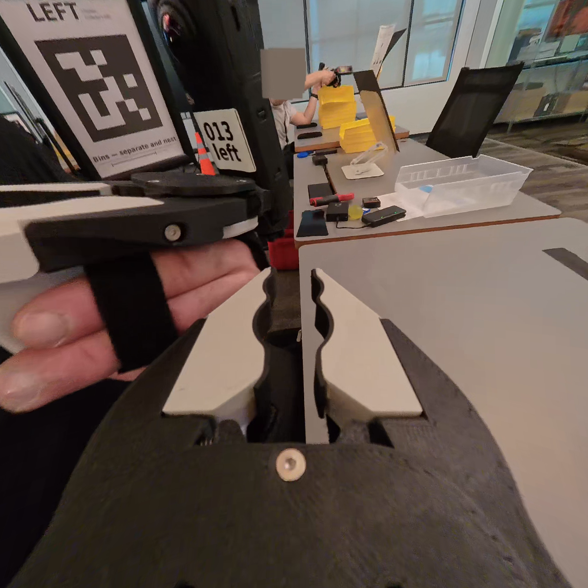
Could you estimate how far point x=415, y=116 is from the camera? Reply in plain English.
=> About 436.1cm from the camera.
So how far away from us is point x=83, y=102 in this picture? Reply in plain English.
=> Somewhere near 48.1cm.
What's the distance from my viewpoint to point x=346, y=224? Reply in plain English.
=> That's 79.1cm.
